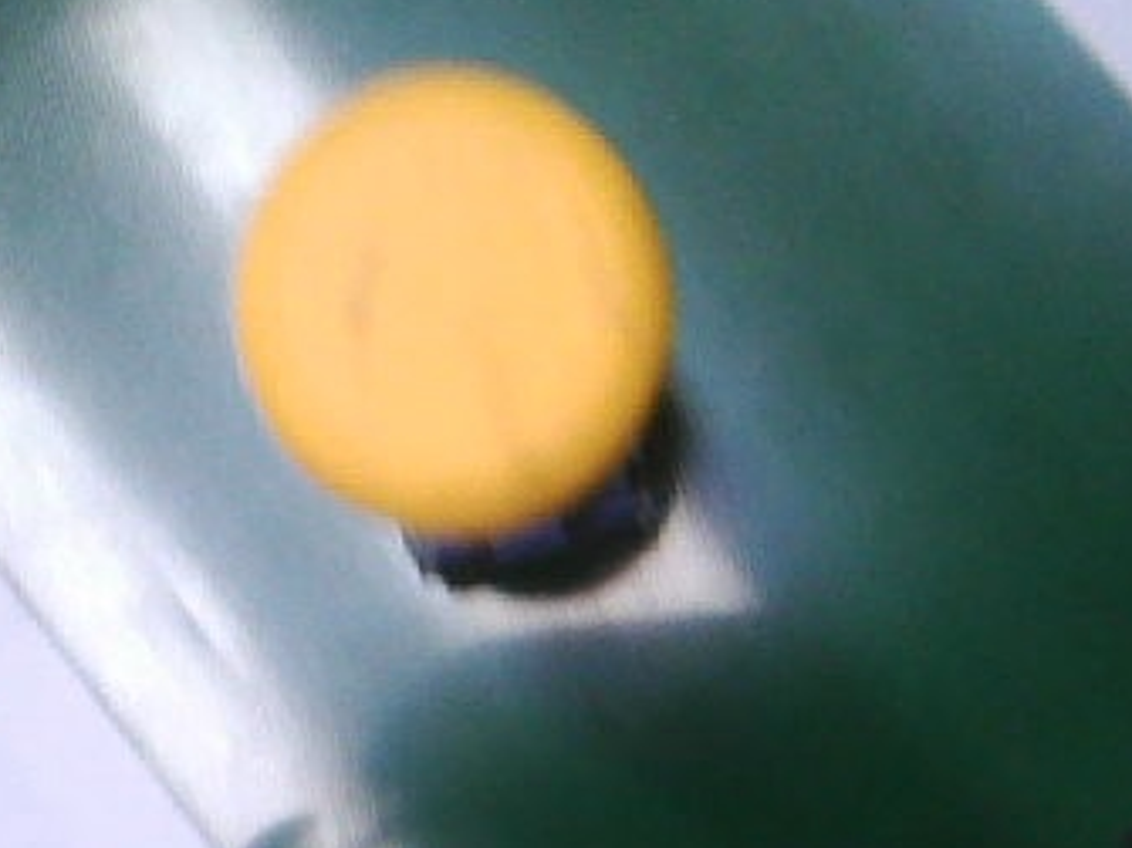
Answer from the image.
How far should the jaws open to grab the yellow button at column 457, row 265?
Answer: 0.038 m
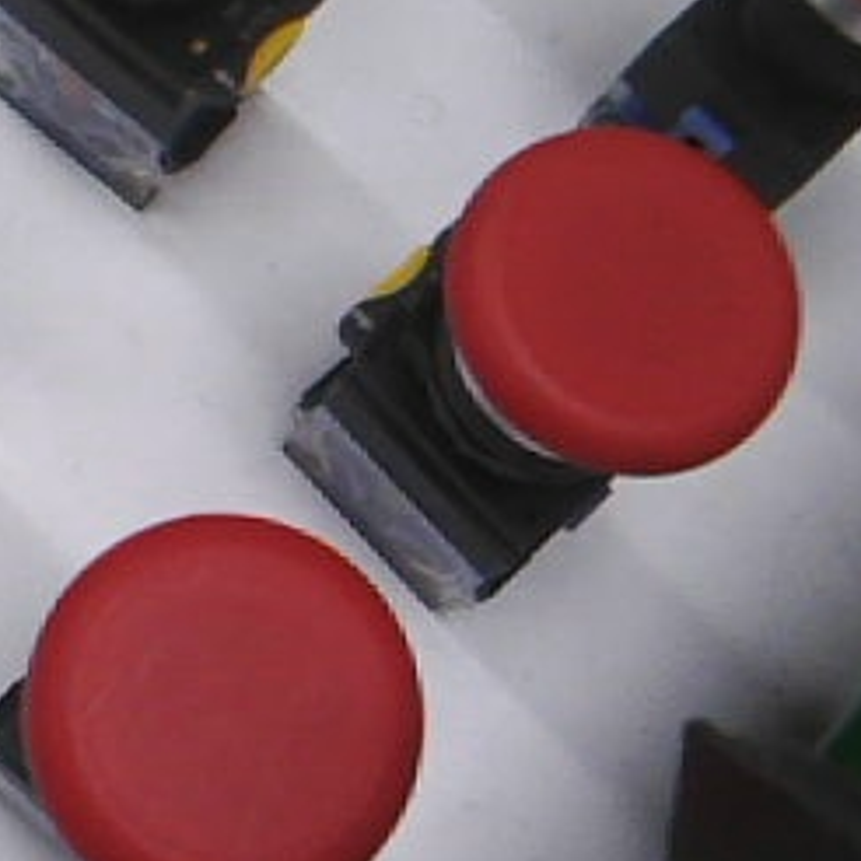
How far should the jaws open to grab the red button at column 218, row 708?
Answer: 0.038 m
